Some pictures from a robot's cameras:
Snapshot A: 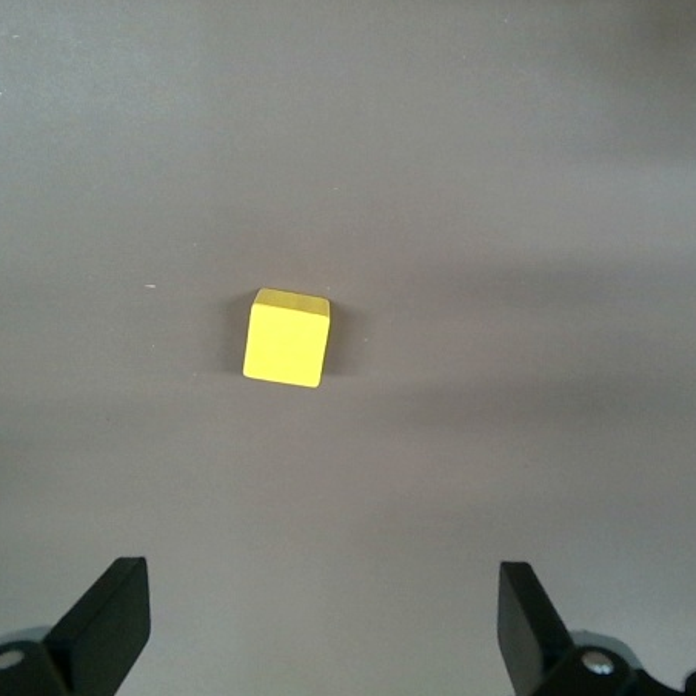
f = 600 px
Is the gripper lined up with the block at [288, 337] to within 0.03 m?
Nope.

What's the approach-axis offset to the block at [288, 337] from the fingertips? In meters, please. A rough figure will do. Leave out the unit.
0.22

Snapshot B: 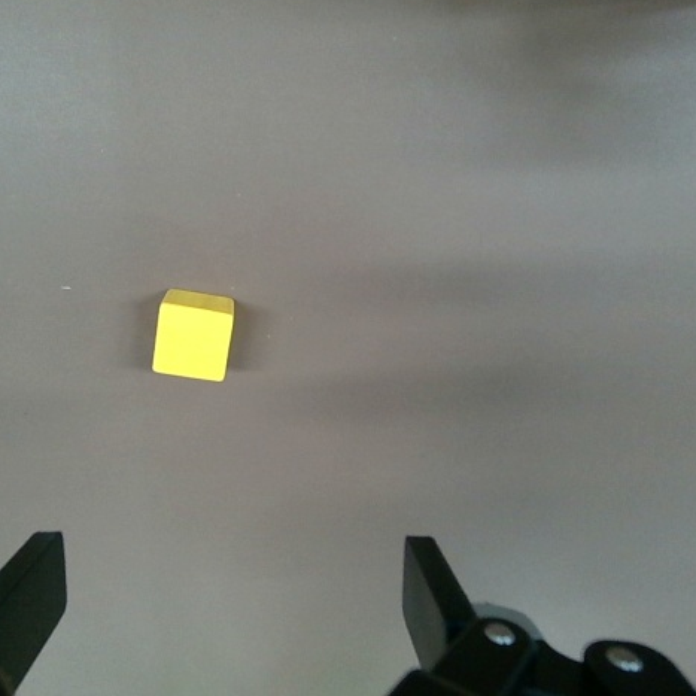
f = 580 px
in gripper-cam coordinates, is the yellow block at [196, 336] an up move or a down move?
up

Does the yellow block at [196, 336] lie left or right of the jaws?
left

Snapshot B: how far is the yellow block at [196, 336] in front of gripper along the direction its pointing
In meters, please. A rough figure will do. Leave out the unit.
0.23

